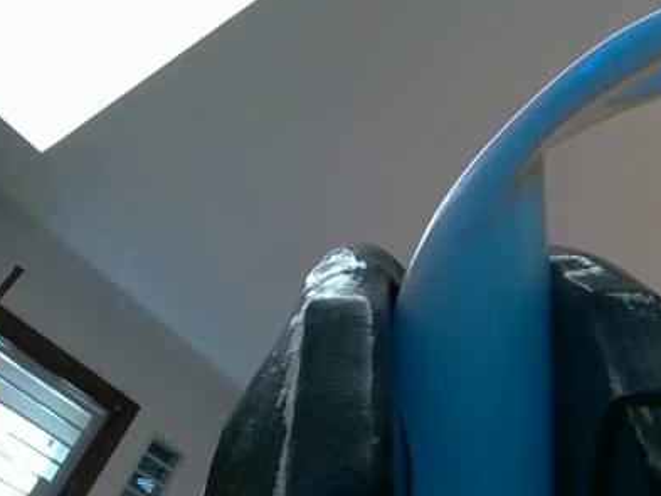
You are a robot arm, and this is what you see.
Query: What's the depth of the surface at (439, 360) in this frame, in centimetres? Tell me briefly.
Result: Relative to the camera, the surface at (439, 360) sits at a depth of 7.7 centimetres.
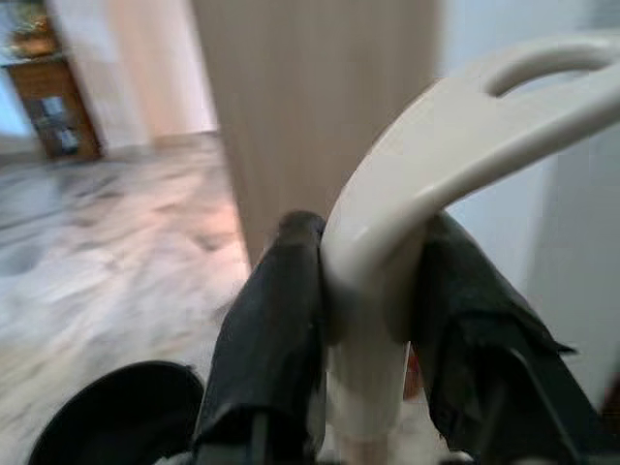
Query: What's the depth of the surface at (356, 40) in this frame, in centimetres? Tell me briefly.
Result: Relative to the camera, the surface at (356, 40) sits at a depth of 77.4 centimetres.
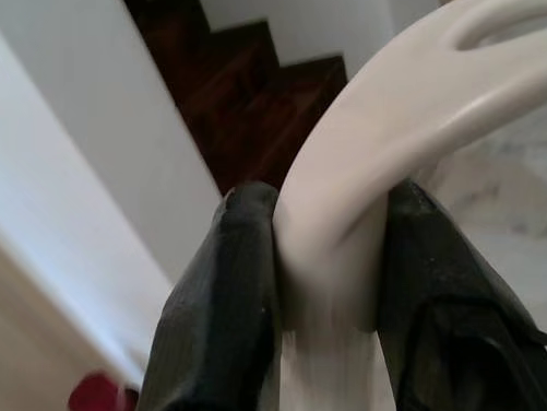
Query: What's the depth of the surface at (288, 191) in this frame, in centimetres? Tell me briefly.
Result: Relative to the camera, the surface at (288, 191) sits at a depth of 6.9 centimetres.
